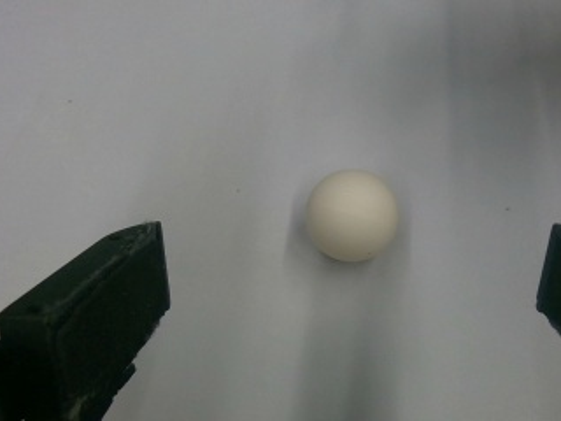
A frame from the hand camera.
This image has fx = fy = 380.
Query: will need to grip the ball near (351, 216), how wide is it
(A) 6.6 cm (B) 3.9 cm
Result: (B)
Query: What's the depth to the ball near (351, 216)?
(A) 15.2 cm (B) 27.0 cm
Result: (A)
